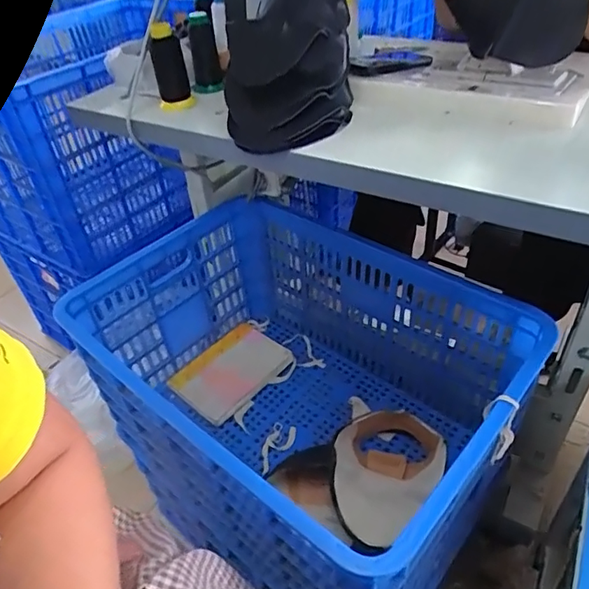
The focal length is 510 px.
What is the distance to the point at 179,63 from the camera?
2.791 feet

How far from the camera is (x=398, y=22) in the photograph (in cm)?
176.5

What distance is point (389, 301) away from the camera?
2.721 ft

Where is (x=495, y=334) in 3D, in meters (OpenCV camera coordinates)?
(0.280, 0.055, 0.706)

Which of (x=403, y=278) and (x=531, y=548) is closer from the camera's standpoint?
(x=403, y=278)

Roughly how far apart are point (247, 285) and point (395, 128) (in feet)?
1.426

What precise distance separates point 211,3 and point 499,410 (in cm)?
88.1

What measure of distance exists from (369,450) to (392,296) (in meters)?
0.256

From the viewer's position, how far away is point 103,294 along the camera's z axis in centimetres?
79.4

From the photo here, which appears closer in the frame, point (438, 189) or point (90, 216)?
point (438, 189)

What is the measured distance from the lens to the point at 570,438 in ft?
3.765

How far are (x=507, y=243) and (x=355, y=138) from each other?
1.983ft

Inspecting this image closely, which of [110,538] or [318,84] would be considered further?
[318,84]

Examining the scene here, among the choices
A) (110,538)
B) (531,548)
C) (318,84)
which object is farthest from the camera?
(531,548)

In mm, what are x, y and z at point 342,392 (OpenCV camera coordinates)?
(89, 181, 944)

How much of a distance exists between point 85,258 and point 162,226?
21.7 cm

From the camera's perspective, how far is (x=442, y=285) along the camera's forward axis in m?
0.724

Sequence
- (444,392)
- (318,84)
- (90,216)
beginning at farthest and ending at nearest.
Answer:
(90,216), (444,392), (318,84)

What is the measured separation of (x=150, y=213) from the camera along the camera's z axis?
1226 mm

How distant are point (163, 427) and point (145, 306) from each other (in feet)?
0.931

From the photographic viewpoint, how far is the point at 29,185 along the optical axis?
1.022 meters

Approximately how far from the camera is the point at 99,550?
1.015 ft

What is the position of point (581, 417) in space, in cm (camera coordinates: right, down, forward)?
(67.8, 29.0, 120.0)
